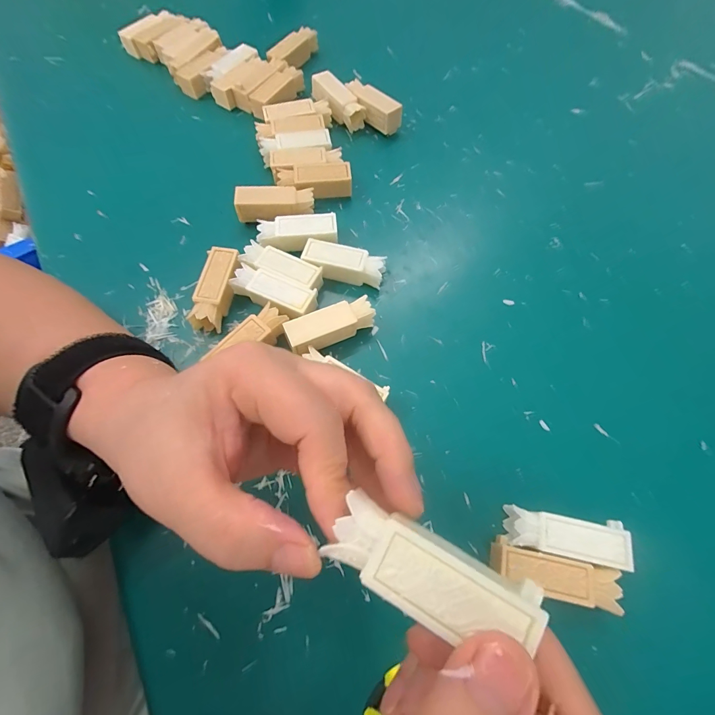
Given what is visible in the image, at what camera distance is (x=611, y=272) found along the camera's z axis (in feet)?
0.933

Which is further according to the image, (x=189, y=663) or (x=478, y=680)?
(x=189, y=663)

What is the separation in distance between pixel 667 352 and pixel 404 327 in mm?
185

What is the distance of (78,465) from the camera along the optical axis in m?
0.183

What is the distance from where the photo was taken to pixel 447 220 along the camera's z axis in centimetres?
30.7

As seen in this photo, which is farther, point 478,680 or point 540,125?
point 540,125

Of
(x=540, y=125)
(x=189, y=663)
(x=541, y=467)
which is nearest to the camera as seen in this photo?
(x=189, y=663)

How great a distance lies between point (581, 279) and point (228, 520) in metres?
0.292

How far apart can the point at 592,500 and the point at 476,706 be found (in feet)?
0.583

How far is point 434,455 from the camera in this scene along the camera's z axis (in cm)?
23.0

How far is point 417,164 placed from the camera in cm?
33.0

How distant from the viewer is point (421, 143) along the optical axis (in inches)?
13.50

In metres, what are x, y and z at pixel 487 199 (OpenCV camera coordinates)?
(0.112, -0.136, 0.314)

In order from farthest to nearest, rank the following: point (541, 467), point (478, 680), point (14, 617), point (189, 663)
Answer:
point (541, 467)
point (189, 663)
point (14, 617)
point (478, 680)

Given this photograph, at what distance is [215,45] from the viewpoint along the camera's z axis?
0.372 metres

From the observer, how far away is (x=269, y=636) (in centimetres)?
19.5

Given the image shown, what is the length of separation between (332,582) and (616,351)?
241 mm

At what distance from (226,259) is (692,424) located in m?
0.336

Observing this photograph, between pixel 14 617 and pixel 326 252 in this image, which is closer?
pixel 14 617

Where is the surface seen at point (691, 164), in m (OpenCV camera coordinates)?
(0.302, -0.174, 0.330)

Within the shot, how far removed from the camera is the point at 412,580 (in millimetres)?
103

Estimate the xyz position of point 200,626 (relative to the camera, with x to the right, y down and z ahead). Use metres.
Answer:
(-0.084, 0.144, 0.195)

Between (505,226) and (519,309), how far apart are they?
7.6cm
